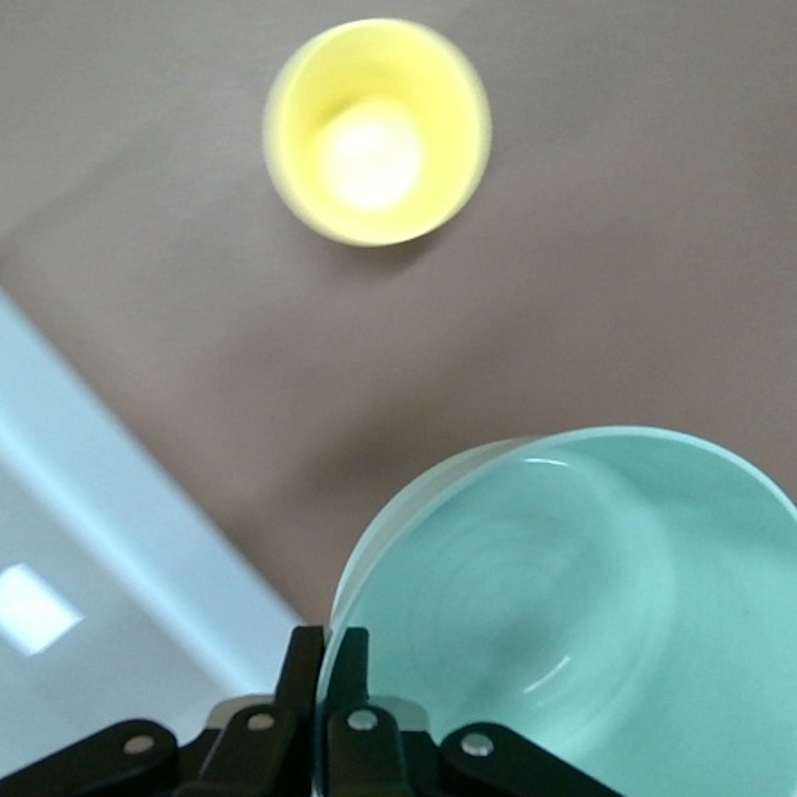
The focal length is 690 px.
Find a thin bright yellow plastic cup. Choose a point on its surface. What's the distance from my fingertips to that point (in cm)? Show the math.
Where the fingertips would meet: pixel (328, 666), depth ≈ 16.4 cm
Thin bright yellow plastic cup: pixel (376, 114), depth ≈ 31.3 cm
Forward = object depth - fingertip depth = 31.3 - 16.4 = 14.9 cm
Right of the fingertips ≈ 1.2 cm
Down from the fingertips ≈ -19.5 cm
Distance = √(forward² + right² + down²) = √(14.9² + 1.2² + (-19.5)²) = 24.6 cm
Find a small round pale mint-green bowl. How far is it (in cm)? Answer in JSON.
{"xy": [609, 593], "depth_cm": 19.6}
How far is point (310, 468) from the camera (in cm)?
36.3
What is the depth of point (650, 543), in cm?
19.2
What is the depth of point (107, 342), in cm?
33.8
